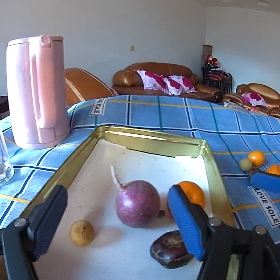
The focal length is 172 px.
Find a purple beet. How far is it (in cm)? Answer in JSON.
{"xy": [138, 207], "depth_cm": 15.4}
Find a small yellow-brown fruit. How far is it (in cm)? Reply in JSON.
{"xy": [82, 233], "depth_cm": 15.4}
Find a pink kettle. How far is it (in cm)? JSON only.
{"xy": [36, 91], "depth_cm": 26.4}
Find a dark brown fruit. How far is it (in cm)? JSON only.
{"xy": [170, 249], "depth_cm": 12.6}
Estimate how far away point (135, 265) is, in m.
0.134
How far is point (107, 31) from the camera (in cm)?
228.9
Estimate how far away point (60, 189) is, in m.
0.109
